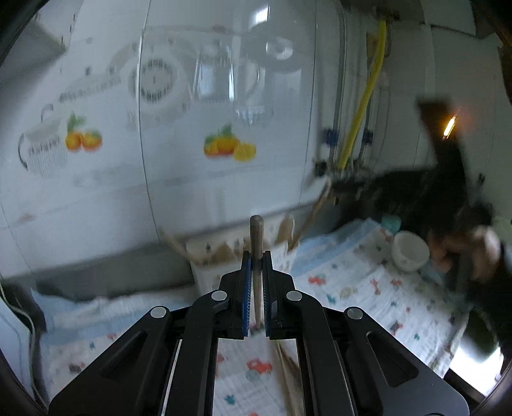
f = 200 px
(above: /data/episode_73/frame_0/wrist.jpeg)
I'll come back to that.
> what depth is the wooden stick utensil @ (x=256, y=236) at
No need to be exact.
roughly 11 cm
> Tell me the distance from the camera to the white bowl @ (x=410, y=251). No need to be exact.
roughly 44 cm
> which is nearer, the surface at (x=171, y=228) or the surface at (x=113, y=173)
the surface at (x=113, y=173)
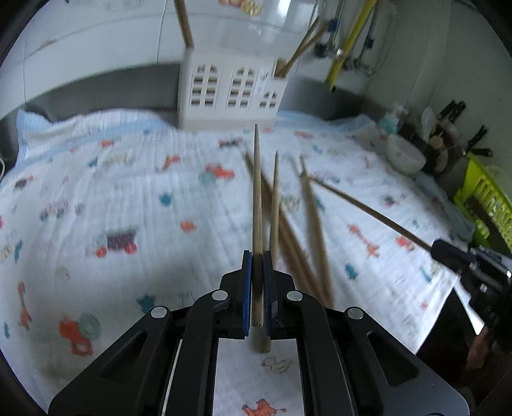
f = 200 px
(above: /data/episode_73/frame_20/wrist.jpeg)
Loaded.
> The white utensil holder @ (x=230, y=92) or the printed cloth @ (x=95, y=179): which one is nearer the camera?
the printed cloth
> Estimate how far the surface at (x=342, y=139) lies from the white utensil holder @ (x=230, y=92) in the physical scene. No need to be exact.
roughly 30 cm
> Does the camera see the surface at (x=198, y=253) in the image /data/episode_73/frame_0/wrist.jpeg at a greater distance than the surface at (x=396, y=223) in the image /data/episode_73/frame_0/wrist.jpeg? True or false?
false
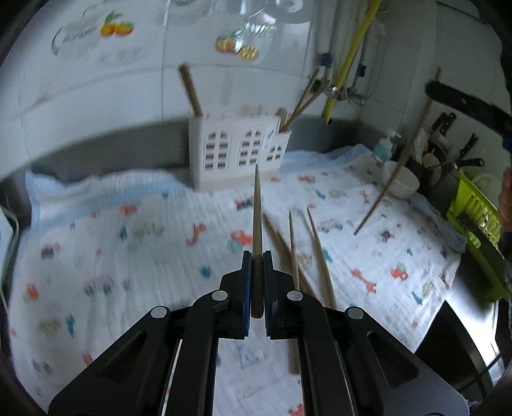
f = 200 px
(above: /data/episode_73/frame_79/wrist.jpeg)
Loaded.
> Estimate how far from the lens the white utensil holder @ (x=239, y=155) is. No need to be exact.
roughly 34 cm
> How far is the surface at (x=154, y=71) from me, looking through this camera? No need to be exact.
roughly 26 cm
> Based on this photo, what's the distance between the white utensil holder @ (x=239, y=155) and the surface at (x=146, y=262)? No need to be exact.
roughly 23 cm
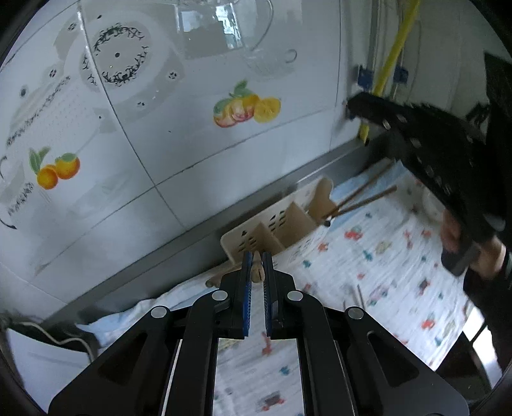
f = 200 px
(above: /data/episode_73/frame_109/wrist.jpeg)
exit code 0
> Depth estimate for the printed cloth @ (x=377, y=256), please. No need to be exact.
roughly 35 cm
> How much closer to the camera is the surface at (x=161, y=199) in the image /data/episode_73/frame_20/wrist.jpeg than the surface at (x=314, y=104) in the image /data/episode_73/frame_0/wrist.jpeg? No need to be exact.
19 cm
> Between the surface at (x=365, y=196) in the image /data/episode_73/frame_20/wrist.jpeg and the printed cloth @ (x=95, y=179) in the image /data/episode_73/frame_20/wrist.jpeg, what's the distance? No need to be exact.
roughly 38 cm
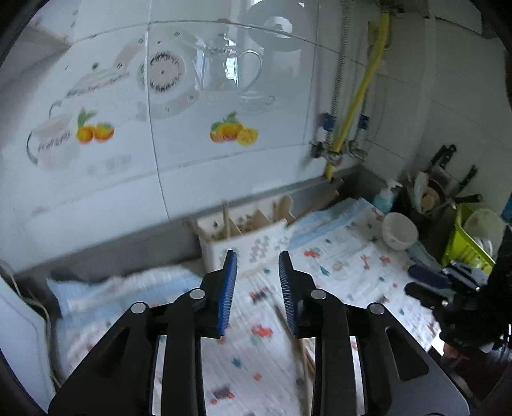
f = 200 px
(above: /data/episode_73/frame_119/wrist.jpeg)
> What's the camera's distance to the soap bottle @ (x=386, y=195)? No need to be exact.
roughly 53 cm
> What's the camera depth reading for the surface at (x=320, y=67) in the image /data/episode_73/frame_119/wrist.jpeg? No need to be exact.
roughly 35 cm
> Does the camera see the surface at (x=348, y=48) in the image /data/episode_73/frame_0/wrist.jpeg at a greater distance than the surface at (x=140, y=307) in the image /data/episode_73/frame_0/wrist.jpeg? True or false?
true
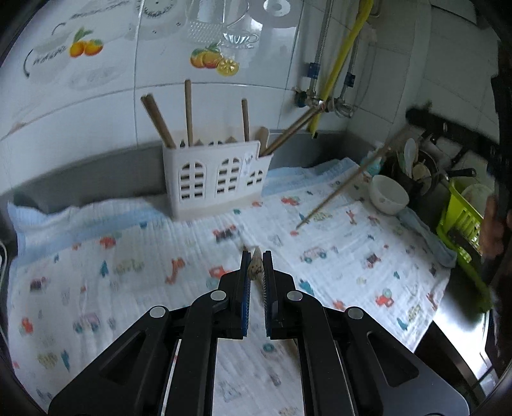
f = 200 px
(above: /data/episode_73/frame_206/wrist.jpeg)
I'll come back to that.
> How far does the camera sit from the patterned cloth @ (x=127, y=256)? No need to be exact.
roughly 25 cm
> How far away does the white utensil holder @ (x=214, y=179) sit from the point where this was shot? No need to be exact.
roughly 31 cm
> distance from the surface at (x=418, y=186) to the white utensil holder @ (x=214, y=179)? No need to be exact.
roughly 57 cm
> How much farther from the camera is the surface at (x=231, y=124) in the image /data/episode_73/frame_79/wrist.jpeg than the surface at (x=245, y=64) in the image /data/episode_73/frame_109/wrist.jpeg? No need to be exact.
10 cm
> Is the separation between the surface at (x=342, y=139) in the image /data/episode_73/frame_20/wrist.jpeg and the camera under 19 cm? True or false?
false
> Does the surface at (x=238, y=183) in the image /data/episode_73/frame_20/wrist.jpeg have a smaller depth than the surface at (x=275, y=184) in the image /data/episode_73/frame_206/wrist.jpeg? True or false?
true
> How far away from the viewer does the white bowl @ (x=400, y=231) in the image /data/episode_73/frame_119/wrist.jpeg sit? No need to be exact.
roughly 50 cm
